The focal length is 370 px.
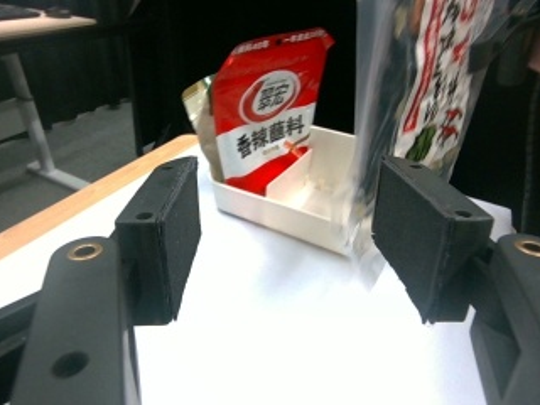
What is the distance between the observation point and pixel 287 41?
1.284ft

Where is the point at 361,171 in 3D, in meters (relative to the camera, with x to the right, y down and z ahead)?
(0.055, -0.019, 0.221)

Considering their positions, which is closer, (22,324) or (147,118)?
(22,324)

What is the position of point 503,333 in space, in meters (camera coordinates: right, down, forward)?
(0.046, 0.026, 0.072)

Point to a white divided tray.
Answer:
(291, 198)

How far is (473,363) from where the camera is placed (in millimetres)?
321

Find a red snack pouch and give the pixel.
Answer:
(269, 108)

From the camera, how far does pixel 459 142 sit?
0.297m

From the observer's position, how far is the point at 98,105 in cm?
246.2

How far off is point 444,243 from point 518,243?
0.045 ft

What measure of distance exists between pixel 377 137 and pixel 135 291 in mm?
173

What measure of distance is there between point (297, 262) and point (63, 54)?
7.677 feet

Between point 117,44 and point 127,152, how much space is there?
87.8 cm

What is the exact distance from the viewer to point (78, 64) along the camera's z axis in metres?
2.244

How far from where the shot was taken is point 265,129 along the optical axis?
1.512 feet

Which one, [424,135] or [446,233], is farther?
[424,135]

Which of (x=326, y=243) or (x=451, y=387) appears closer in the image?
(x=451, y=387)

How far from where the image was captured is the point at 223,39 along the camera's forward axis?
4.093 feet

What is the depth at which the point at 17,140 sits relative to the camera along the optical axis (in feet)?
6.888
